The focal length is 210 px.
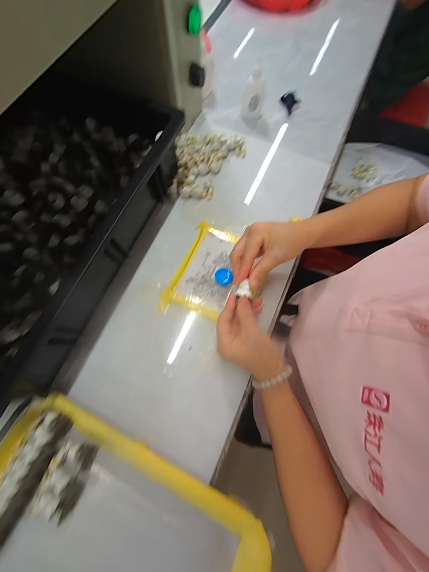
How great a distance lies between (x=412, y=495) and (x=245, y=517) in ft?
0.62

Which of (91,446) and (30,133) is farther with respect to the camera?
(30,133)

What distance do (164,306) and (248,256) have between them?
15.2cm

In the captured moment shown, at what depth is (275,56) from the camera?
51.3cm

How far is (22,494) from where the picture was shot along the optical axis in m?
0.23

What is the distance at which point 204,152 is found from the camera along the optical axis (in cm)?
40.9

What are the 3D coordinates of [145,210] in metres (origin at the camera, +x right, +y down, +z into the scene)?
(-0.119, -0.130, 0.363)

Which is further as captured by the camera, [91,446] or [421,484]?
[91,446]

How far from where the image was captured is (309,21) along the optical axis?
579 millimetres

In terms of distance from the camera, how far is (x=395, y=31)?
2.060ft

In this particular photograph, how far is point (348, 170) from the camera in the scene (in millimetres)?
619

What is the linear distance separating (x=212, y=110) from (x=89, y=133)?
25.5 centimetres

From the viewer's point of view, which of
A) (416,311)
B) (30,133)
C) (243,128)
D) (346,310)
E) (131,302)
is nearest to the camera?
(416,311)

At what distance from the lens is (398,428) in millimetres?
158

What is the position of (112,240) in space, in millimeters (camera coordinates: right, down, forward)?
(-171, -76, 351)

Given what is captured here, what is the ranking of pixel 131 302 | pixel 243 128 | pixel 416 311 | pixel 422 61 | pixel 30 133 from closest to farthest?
pixel 416 311
pixel 131 302
pixel 30 133
pixel 243 128
pixel 422 61

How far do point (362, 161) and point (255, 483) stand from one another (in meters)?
0.91

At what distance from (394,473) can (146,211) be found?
420mm

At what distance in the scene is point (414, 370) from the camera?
0.544 feet

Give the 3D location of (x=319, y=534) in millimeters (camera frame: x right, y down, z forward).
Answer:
(105, 247, 210)

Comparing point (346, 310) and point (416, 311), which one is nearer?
point (416, 311)

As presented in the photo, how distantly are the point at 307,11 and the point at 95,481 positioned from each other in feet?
3.63

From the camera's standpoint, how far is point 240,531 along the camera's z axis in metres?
0.24
